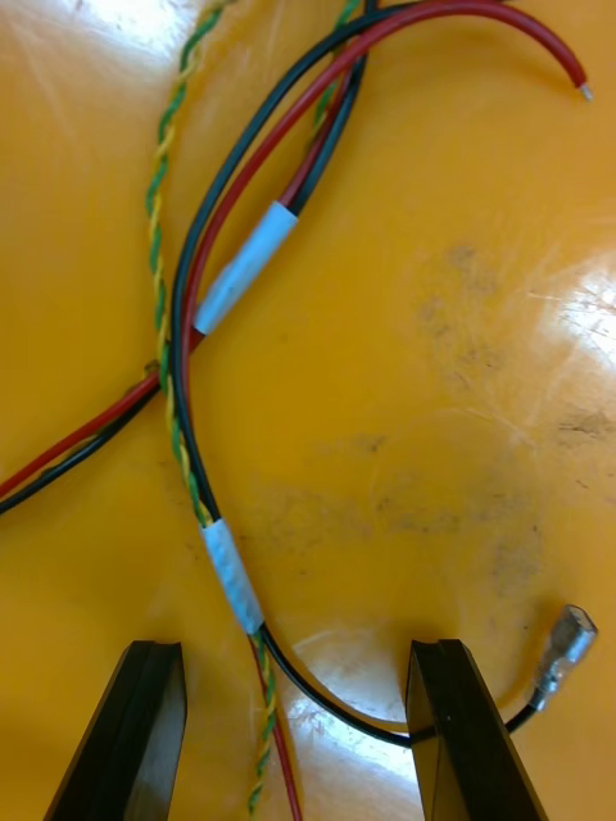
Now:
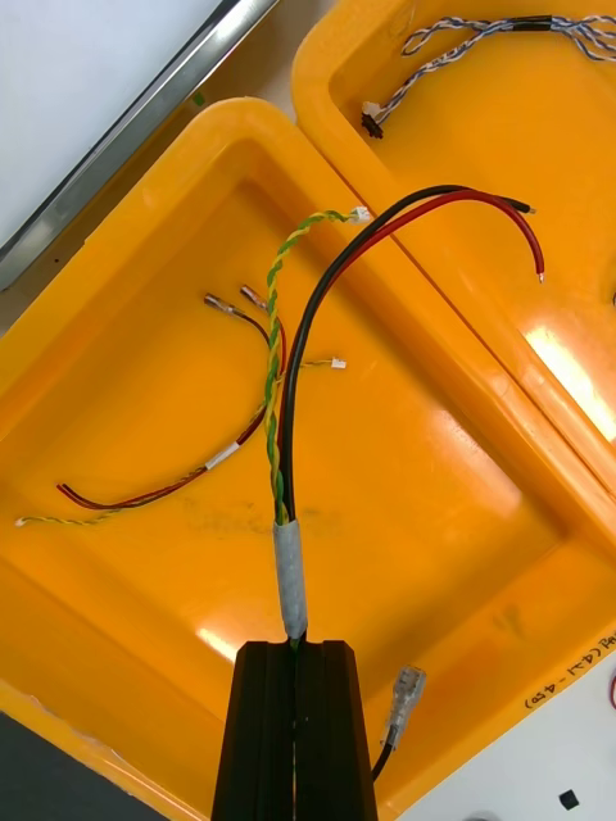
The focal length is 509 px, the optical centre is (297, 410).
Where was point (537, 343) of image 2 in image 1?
out of view
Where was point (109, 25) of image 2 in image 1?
out of view
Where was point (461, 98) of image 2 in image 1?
out of view
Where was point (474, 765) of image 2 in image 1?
out of view
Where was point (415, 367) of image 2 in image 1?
out of view
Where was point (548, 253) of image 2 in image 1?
out of view
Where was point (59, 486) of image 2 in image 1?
out of view
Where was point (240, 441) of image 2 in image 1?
[294, 203]
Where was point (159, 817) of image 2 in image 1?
out of view
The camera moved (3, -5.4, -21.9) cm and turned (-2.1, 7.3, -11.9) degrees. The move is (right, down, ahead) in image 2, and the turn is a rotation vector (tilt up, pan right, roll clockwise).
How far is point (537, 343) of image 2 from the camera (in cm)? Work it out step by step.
Match in image 1: out of view, so can't triangulate
Depth ≈ 29.6 cm
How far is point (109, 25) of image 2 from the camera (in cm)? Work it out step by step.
Match in image 1: out of view, so can't triangulate
Depth ≈ 23.9 cm
